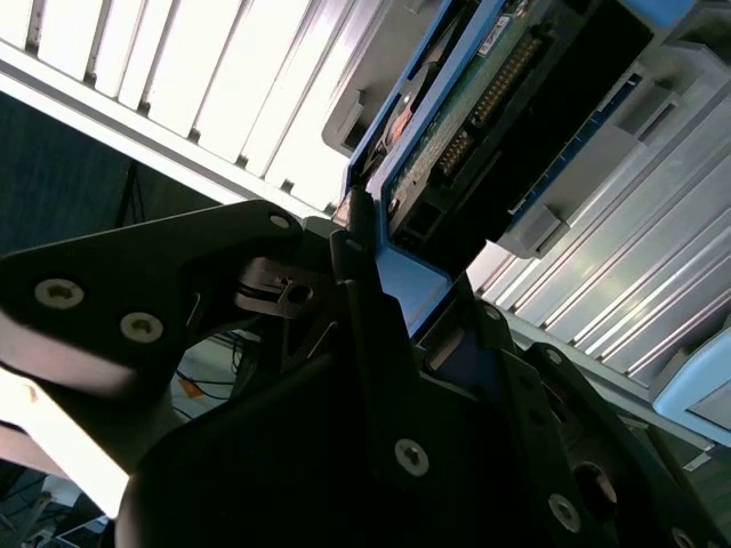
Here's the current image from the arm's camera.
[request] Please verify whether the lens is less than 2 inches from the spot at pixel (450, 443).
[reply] Nope
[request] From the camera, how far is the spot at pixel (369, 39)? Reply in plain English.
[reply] I'd say 12.1 inches.
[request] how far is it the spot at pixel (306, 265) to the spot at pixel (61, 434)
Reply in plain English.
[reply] Around 2.4 inches.
